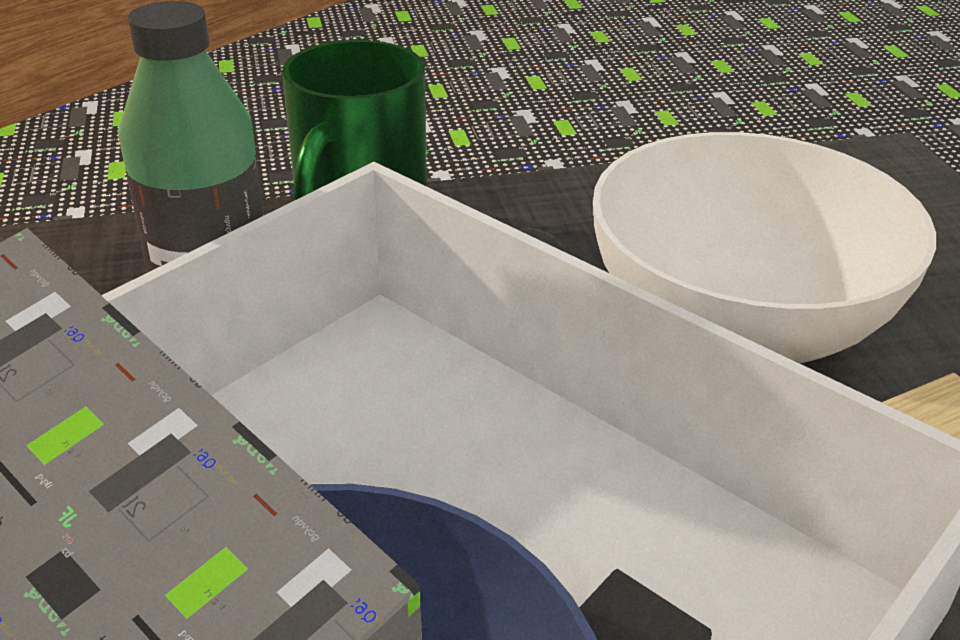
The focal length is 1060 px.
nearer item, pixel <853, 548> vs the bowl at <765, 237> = Pixel <853, 548>.
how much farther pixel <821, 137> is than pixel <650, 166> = 2181 millimetres.
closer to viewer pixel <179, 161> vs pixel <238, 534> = Pixel <238, 534>.
